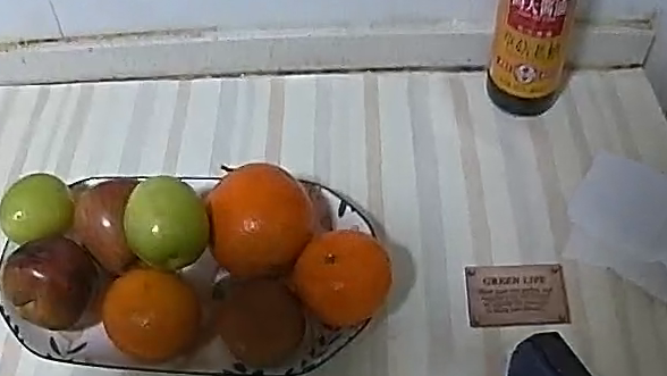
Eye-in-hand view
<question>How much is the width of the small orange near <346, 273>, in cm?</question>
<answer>5.9 cm</answer>
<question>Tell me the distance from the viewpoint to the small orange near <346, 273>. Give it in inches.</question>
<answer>16.5 in</answer>
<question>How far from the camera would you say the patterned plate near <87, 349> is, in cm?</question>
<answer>46.5 cm</answer>
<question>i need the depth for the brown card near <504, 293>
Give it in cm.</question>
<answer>46.7 cm</answer>
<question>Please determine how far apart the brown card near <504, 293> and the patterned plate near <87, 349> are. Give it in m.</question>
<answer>0.294 m</answer>
